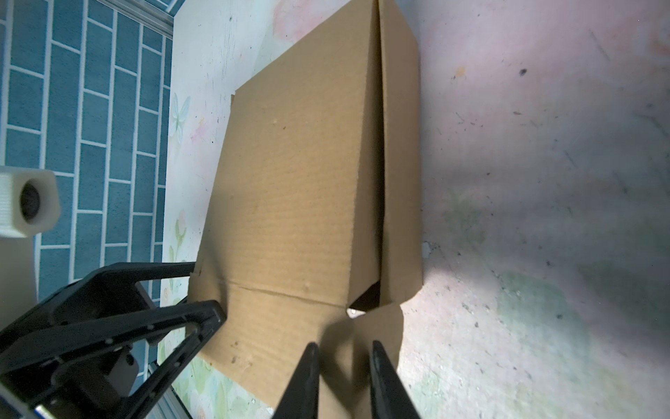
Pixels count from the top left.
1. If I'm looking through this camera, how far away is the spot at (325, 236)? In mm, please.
Roughly 106 mm.
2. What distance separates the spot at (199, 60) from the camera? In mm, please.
Depth: 420 mm.
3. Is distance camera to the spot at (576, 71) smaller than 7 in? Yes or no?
yes
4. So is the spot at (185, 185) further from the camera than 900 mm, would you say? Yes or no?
no
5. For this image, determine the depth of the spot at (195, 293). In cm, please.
I'd estimate 17.6 cm.
